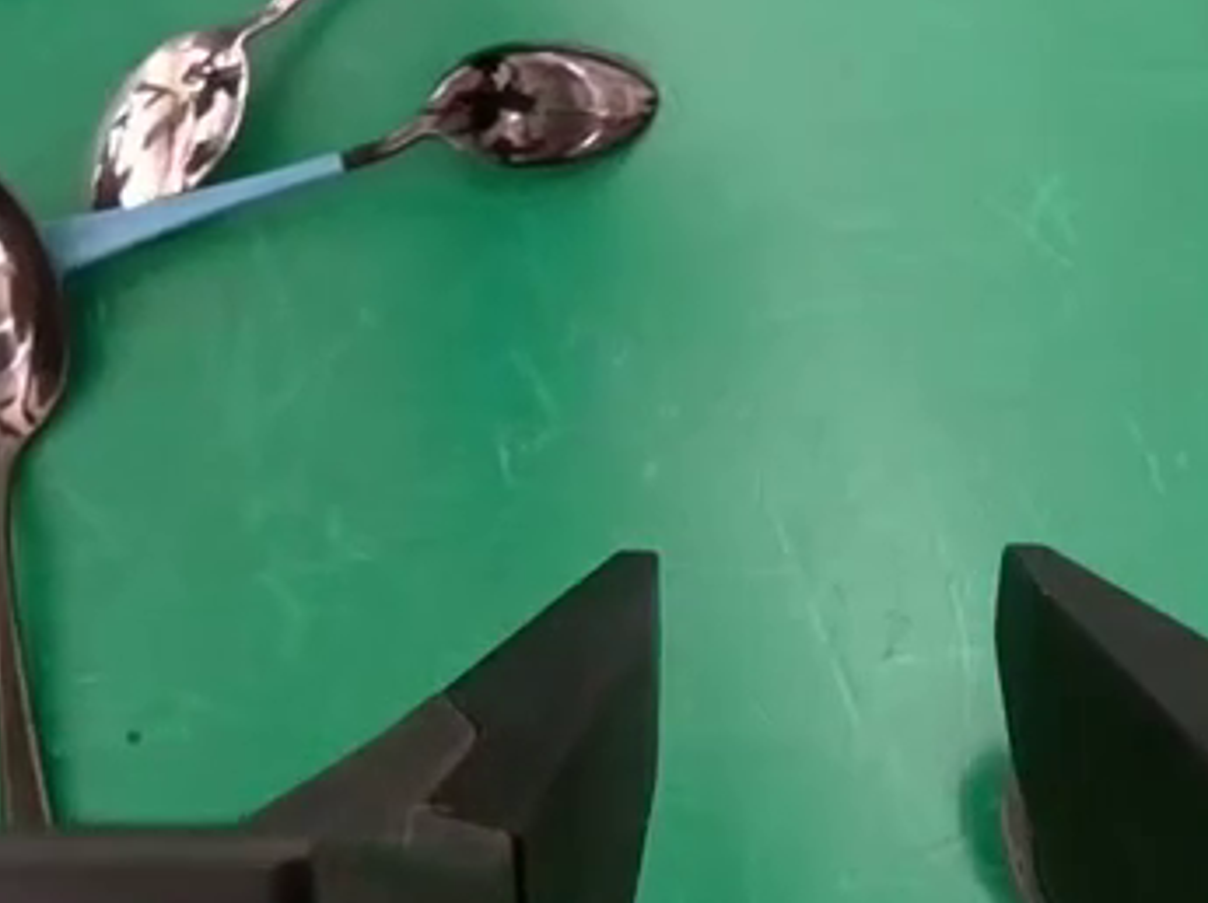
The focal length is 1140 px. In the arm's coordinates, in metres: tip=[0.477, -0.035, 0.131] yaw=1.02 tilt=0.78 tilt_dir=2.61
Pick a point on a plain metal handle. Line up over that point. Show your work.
Plain metal handle: at (5, 596)
Going straight down, the gripper lands at: (768, 766)
Offset right in the picture ≈ -0.158 m
Offset up in the picture ≈ 0.031 m
Picture right, in the arm's axes = (cos(yaw), sin(yaw)) = (cos(1.02), sin(1.02)) = (0.523, 0.852)
Picture up, in the arm's axes = (-sin(yaw), cos(yaw)) = (-0.852, 0.523)
Move = offset right × picture right + offset up × picture up = -0.158 × (0.523, 0.852) + 0.031 × (-0.852, 0.523) = (-0.109, -0.118) m
Goal = tip + move = (0.477, -0.035) + (-0.109, -0.118) = (0.368, -0.153) m
Length of the move = √((-0.109)² + (-0.118)²) = 0.161 m
Lined up to begin with (within 0.02 m)? 0.161 ≥ 0.02, so no
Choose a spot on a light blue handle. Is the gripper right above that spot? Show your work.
Light blue handle: at (204, 201)
Going straight down, the gripper lands at: (768, 766)
Offset right in the picture ≈ -0.129 m
Offset up in the picture ≈ 0.122 m
Picture right, in the arm's axes = (cos(yaw), sin(yaw)) = (cos(1.02), sin(1.02)) = (0.523, 0.852)
Picture up, in the arm's axes = (-sin(yaw), cos(yaw)) = (-0.852, 0.523)
Move = offset right × picture right + offset up × picture up = -0.129 × (0.523, 0.852) + 0.122 × (-0.852, 0.523) = (-0.171, -0.046) m
Goal = tip + move = (0.477, -0.035) + (-0.171, -0.046) = (0.306, -0.081) m
Length of the move = √((-0.171)² + (-0.046)²) = 0.177 m
Lined up (within 0.02 m)? 0.177 ≥ 0.02, so no
